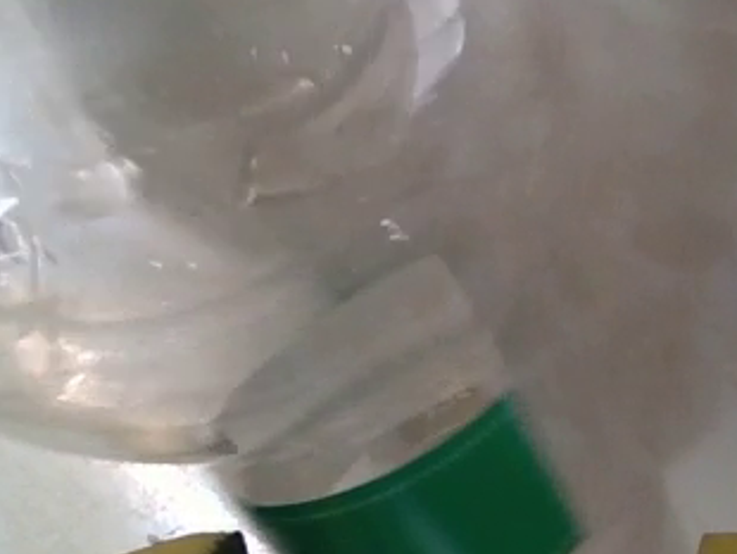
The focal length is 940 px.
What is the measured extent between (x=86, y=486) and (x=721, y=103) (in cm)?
10.0

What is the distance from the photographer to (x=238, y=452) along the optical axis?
12.8 centimetres

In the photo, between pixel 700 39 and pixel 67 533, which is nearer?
pixel 700 39

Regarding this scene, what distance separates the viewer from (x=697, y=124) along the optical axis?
0.117 metres

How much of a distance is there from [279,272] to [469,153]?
29mm

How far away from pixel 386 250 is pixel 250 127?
0.023 m

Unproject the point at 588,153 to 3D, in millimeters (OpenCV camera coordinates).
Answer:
(29, -16, 119)

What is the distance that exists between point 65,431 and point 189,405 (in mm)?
18

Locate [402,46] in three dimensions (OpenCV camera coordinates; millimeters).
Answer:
(4, -29, 116)

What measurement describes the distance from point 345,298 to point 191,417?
0.027 meters

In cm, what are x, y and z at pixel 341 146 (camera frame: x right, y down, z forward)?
(-0.3, -1.7, 12.0)

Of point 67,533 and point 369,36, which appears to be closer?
point 369,36

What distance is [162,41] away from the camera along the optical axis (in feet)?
0.385

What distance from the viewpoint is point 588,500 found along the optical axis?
0.433 ft

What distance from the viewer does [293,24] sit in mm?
116

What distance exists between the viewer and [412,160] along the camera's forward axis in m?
0.120

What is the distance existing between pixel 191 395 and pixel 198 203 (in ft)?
0.084

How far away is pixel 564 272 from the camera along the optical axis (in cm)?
12.3

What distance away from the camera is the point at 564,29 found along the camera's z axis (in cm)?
11.4

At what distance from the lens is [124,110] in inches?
4.71
